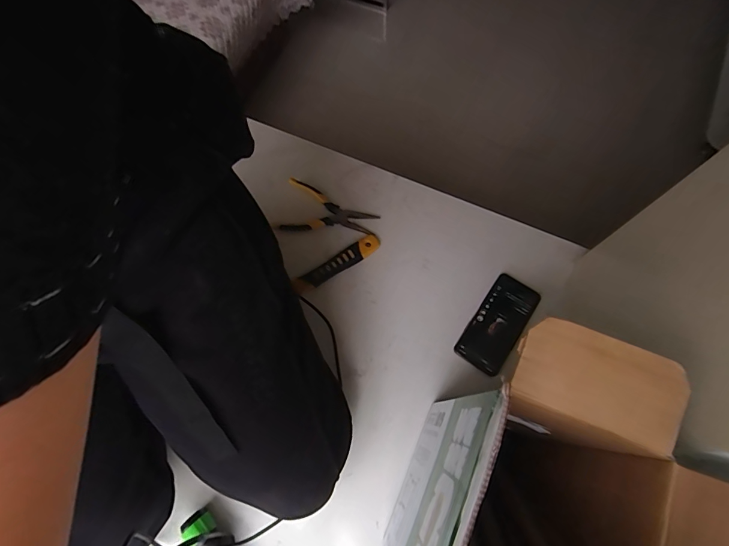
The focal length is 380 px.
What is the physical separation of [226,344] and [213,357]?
17mm

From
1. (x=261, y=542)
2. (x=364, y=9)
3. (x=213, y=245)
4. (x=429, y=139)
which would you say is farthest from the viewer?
(x=429, y=139)

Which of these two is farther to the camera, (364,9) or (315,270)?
(364,9)

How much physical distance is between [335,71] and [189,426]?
6.859 ft

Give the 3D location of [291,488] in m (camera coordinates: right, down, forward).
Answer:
(-0.083, 0.245, 0.434)

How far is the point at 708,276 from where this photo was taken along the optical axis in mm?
548

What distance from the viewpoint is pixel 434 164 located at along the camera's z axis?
2.13m

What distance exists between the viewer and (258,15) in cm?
135.6

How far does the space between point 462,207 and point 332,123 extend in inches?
66.09

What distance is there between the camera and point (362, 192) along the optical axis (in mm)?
717

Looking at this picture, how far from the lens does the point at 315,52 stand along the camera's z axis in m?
2.07

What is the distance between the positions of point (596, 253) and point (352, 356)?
0.45 meters

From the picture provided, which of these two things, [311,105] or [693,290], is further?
[311,105]

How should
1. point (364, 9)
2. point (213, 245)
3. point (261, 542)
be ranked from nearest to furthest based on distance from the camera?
1. point (213, 245)
2. point (261, 542)
3. point (364, 9)

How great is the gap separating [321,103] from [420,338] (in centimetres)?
189.2

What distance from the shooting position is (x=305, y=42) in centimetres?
206.2

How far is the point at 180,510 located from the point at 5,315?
58.7 centimetres

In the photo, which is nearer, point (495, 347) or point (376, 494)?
point (376, 494)

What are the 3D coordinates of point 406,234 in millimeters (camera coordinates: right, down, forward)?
(76, -71, 701)

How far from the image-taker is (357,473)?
564 millimetres

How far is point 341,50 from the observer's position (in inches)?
79.27

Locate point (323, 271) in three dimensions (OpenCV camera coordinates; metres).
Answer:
(-0.071, -0.003, 0.660)

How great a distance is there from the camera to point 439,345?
2.057ft
